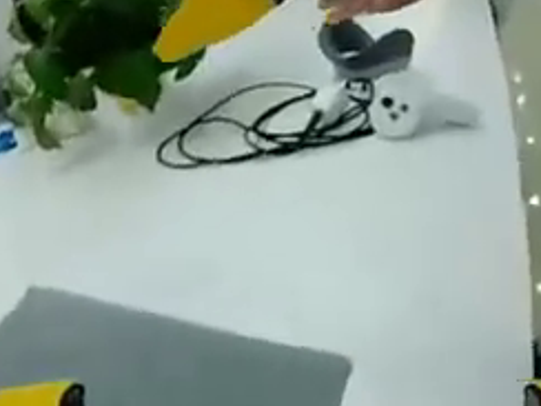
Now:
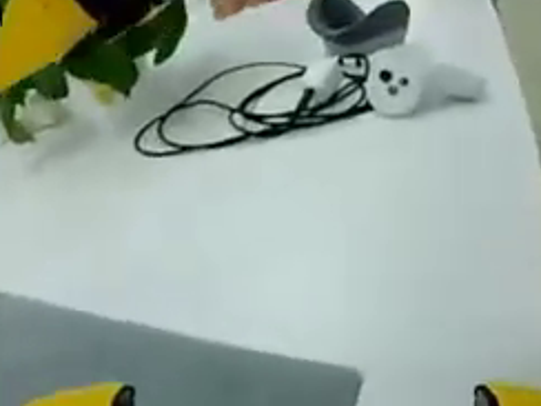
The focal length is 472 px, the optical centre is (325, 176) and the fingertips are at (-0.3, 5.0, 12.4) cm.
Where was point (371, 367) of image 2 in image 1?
[359, 355]
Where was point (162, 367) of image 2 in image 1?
[182, 353]
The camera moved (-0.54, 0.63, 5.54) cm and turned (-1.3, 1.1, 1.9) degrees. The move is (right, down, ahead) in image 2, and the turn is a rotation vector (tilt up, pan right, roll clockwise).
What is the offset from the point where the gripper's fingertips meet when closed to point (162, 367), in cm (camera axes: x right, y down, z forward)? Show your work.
In image 1: (182, 353)
Lens distortion: too large to triangulate
Depth by eye ≈ 27.8 cm
Right of the camera ≈ -10.6 cm
Down from the camera ≈ 12.5 cm
Offset = (right, down, depth) − fingertips = (-10.6, 12.5, 27.8) − (-0.3, 5.0, 12.4) = (-10.3, 7.5, 15.4) cm
Would closing now pinch that exact spot? no
